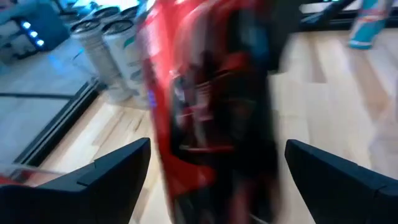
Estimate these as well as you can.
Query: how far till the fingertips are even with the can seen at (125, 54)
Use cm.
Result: 24.3
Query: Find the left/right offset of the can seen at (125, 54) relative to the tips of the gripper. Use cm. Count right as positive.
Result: -13.5
